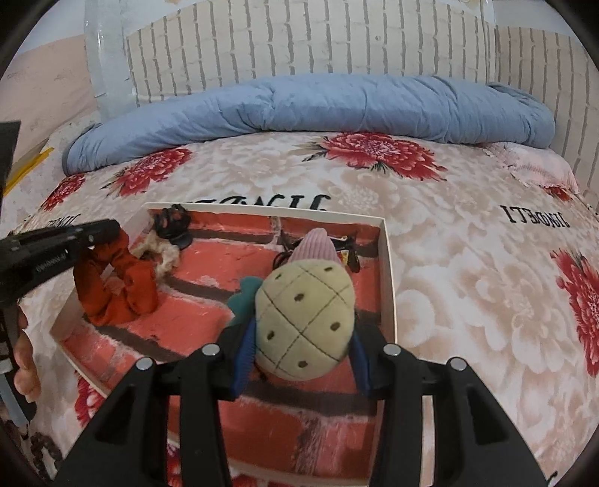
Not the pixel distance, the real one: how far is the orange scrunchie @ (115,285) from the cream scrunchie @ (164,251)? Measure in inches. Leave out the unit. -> 3.3
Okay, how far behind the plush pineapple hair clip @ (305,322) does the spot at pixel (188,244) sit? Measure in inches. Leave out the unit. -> 6.7
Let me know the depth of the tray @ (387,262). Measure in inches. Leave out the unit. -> 7.7
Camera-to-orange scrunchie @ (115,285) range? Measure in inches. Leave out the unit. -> 8.4
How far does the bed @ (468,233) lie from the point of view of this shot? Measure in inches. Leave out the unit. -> 9.6
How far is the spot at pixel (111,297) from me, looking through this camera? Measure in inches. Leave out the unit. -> 6.5
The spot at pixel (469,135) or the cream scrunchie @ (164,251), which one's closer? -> cream scrunchie @ (164,251)
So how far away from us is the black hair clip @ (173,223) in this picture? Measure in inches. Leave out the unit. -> 9.5
